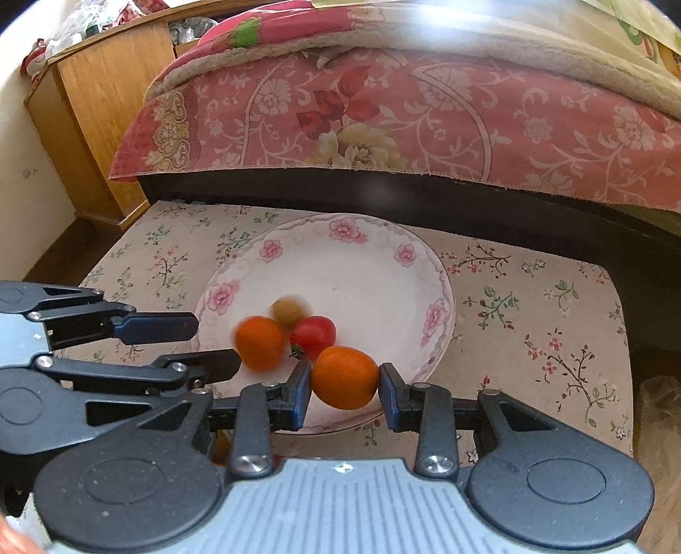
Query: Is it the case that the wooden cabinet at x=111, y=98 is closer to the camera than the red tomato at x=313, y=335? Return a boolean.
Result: false
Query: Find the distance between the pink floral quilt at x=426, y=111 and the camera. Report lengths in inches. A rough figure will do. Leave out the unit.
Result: 9
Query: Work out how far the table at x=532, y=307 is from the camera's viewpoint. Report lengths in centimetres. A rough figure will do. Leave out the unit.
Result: 21
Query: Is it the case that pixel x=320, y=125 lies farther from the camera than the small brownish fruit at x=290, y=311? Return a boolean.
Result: true
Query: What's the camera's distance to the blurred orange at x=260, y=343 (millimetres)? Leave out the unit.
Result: 191
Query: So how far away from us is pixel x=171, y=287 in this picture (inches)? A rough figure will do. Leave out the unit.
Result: 11
